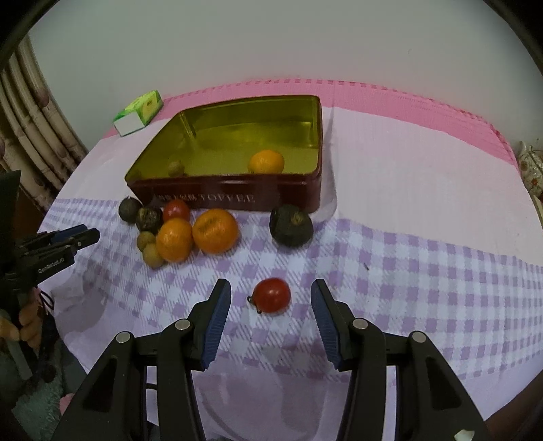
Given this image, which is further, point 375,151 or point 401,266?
point 375,151

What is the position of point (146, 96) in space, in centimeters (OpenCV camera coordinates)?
(-33.8, -36.8, 41.0)

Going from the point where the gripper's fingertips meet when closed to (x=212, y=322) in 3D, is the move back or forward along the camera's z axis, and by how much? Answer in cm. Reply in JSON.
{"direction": "back", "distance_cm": 4.8}

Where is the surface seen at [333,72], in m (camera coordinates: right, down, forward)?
(0.148, -0.368, 0.368)

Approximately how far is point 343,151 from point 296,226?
14.3 cm

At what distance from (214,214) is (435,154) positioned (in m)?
0.322

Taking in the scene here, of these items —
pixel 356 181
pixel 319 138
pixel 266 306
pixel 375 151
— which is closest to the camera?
pixel 266 306

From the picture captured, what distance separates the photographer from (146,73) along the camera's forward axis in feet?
1.394

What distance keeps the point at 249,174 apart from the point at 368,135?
0.684ft

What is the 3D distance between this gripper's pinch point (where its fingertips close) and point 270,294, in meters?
0.019

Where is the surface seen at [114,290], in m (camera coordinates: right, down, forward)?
(-0.183, 0.071, 0.189)

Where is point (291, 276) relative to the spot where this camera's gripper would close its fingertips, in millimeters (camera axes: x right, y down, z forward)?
(17, 2, 45)

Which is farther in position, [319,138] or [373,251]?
[319,138]

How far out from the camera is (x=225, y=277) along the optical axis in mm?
182

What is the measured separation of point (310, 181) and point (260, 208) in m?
0.062

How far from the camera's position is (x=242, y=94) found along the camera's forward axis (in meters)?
0.400

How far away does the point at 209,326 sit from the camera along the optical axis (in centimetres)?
7.7

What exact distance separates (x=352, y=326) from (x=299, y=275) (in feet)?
0.332

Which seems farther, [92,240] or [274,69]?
[274,69]

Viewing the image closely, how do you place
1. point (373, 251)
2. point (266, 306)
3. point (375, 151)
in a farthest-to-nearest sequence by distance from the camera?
point (375, 151) → point (373, 251) → point (266, 306)

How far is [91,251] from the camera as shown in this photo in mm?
228

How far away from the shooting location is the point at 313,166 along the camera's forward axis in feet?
0.783

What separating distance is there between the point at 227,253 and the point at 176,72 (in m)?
0.580

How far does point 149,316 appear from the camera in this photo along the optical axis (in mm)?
170

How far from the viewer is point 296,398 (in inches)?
4.71

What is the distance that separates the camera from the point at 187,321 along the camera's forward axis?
0.250ft

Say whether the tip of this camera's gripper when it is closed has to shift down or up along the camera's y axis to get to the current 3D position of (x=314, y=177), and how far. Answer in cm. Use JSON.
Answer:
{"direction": "up", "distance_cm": 8.1}
